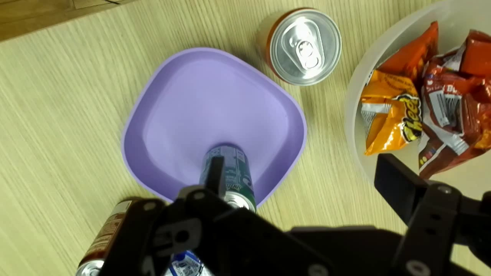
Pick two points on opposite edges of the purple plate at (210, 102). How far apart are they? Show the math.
Actual span ≈ 18.5 cm
Edges: (142, 91), (282, 180)
Span in pixels = √((282 − 142)² + (180 − 91)²) = 166 px
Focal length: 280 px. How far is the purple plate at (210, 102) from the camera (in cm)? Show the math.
Depth = focal length × actual span / span in pixels = 280 × 18.5 / 166 = 31.2 cm
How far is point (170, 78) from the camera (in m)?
0.308
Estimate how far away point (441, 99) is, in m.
0.248
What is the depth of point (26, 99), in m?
0.310
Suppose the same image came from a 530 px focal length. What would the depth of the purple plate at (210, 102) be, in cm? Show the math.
Depth = focal length × actual span / span in pixels = 530 × 18.5 / 166 = 59.1 cm
